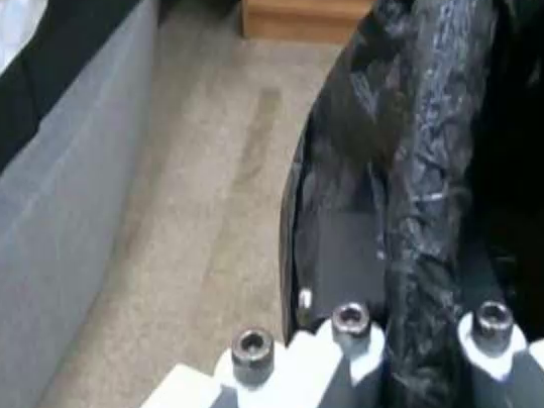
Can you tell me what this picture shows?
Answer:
A view down onto a beige carpeted floor, with a grey fabric-sided piece on the left, shiny crinkled black plastic on the right, and white gripper parts with metal bolts along the bottom edge.
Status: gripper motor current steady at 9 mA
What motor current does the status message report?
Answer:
9 mA
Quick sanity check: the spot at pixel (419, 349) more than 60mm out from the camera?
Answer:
yes
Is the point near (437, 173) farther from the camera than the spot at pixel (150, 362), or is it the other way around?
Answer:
The spot at pixel (150, 362) lies farther out.
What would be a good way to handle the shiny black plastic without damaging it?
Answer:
Grip a fold gently, avoid tearing it
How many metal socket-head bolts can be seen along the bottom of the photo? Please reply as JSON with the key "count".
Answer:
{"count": 3}
